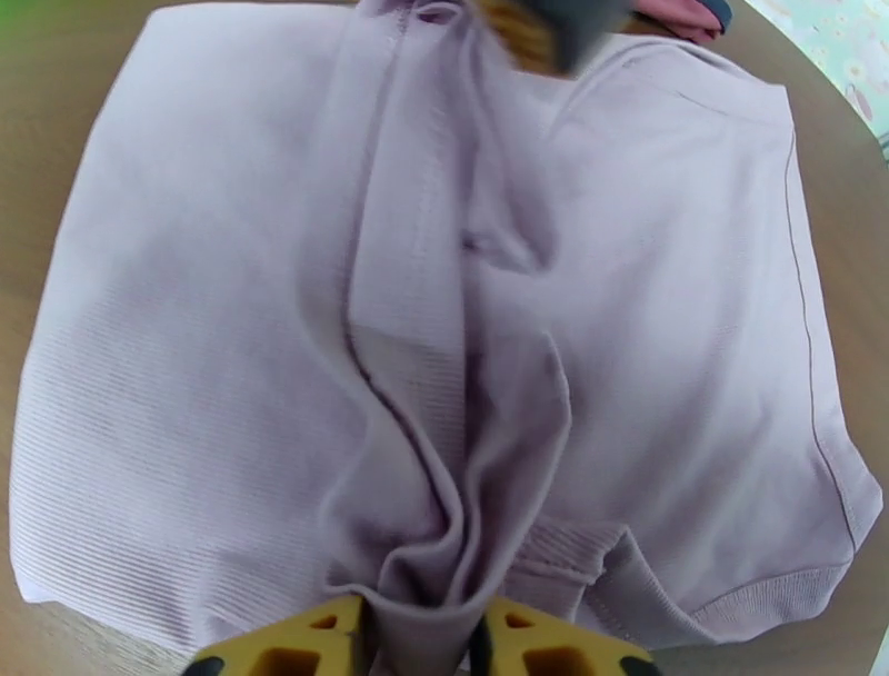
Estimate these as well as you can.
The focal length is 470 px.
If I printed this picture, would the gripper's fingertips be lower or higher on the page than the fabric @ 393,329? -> lower
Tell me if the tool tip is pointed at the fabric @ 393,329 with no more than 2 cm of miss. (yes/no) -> no
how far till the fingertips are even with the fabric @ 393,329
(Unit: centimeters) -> 5.3
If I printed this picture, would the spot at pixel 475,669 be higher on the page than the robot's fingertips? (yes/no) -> no
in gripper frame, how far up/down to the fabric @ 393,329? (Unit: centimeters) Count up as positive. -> 3.9
